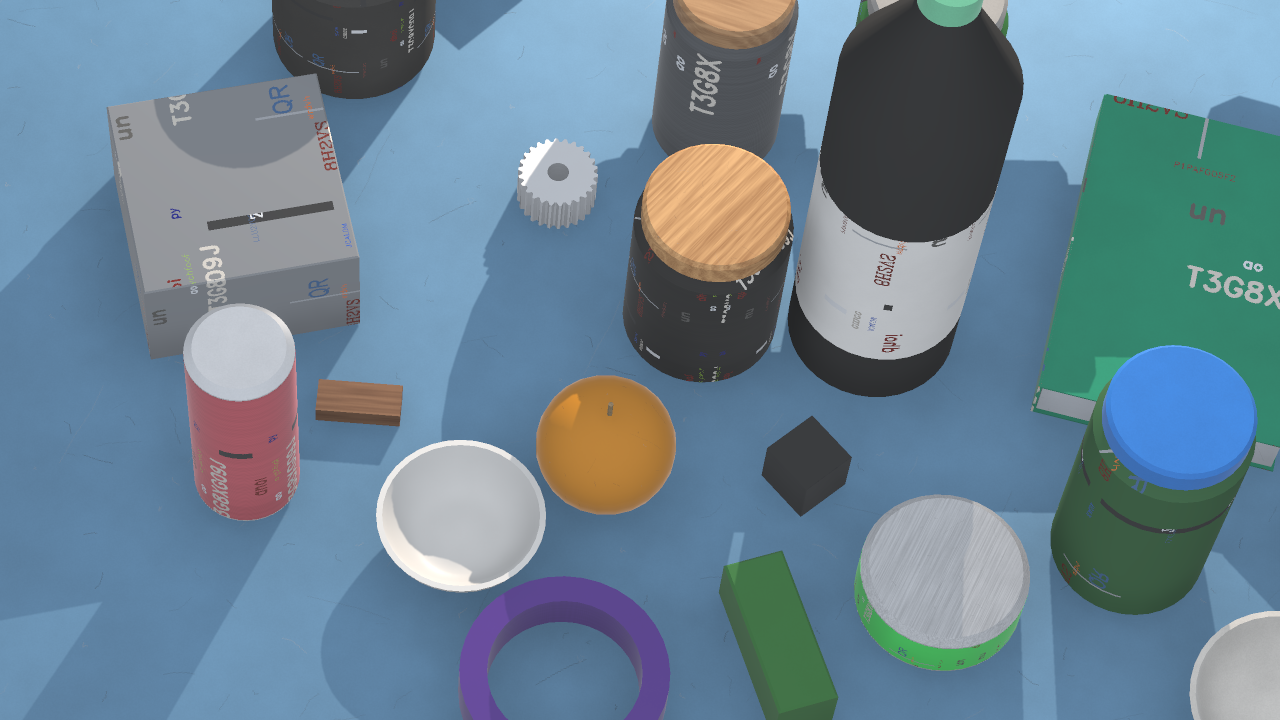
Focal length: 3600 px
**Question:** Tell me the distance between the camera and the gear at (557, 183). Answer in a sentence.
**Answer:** The camera sees the gear at (557, 183) at a depth of 6.2 feet.

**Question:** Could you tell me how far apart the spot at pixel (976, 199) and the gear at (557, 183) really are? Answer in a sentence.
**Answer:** The spot at pixel (976, 199) and the gear at (557, 183) are 0.9 feet apart.

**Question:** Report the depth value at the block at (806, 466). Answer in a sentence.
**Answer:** Relative to the camera, the block at (806, 466) sits at a depth of 6.0 feet.

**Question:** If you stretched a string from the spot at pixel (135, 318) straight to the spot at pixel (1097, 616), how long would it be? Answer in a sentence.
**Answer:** The segment joining the spot at pixel (135, 318) and the spot at pixel (1097, 616) has a length of 1.7 feet.

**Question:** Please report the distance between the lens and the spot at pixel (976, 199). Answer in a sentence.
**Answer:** The spot at pixel (976, 199) appears at a camera distance of 5.6 feet.

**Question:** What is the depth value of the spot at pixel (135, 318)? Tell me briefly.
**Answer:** The spot at pixel (135, 318) sits 6.1 feet from the camera.

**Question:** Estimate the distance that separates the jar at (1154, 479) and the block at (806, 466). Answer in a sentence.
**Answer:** The Euclidean distance from the jar at (1154, 479) to the block at (806, 466) measures 0.6 feet.

